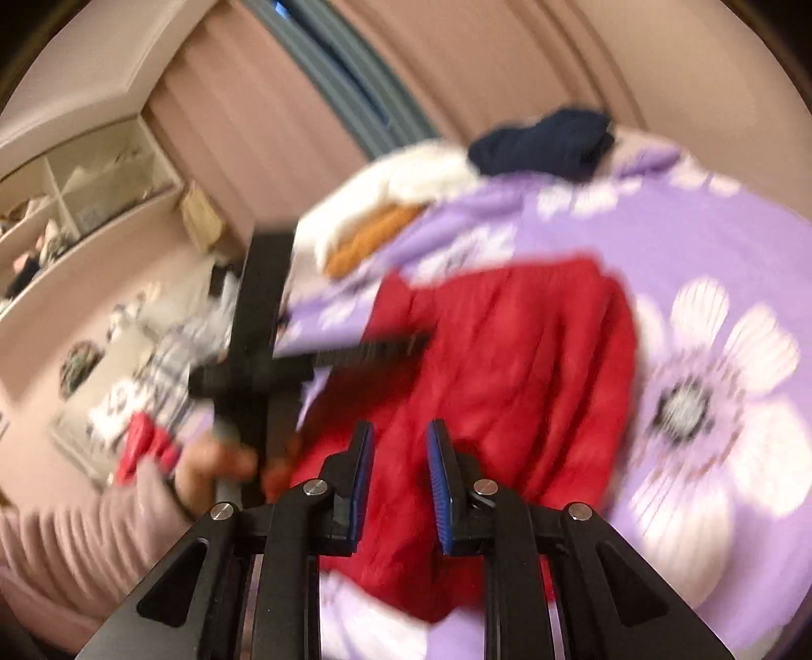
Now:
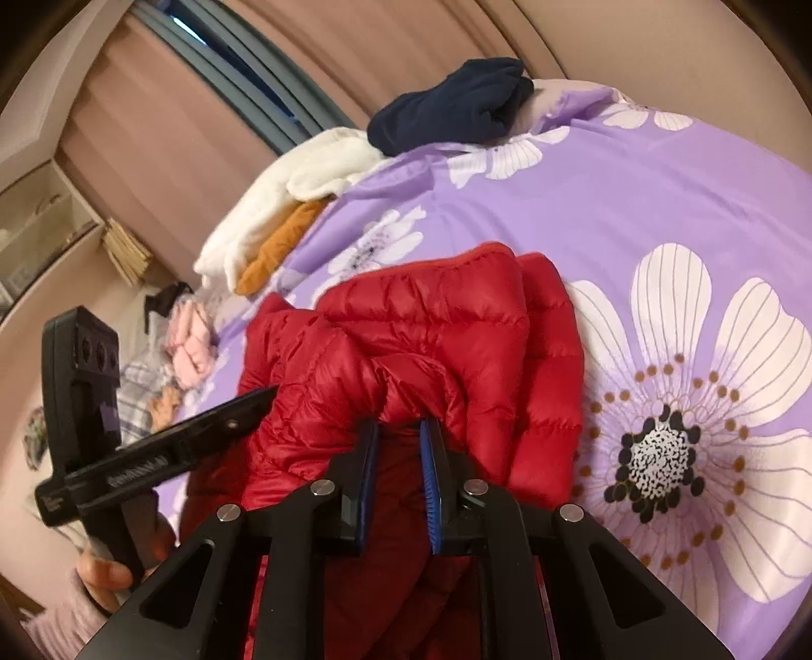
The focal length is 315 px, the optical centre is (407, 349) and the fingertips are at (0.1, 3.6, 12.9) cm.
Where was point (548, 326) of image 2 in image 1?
[610, 322]
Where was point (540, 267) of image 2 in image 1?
[612, 279]
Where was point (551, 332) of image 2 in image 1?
[612, 327]
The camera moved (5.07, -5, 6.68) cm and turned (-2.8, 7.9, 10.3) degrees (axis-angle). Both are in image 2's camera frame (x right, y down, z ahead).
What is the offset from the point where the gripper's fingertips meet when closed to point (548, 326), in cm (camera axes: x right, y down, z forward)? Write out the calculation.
Same point in image 1: (610, 322)
Lens distortion: too large to triangulate
Estimated depth ≈ 14.8 cm
Right of the camera ≈ 7.2 cm
Down from the camera ≈ -1.2 cm
Offset = (right, down, depth) − fingertips = (7.2, -1.2, 14.8) − (0.1, 3.6, 12.9) = (7.1, -4.8, 1.9) cm
Would the fingertips close on that exact spot? no
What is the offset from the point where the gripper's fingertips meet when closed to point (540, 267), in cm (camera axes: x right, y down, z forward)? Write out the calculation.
Same point in image 1: (612, 279)
Lens distortion: too large to triangulate
Estimated depth ≈ 16.9 cm
Right of the camera ≈ 7.9 cm
Down from the camera ≈ -4.9 cm
Offset = (right, down, depth) − fingertips = (7.9, -4.9, 16.9) − (0.1, 3.6, 12.9) = (7.8, -8.5, 4.0) cm
Would the fingertips close on that exact spot? no
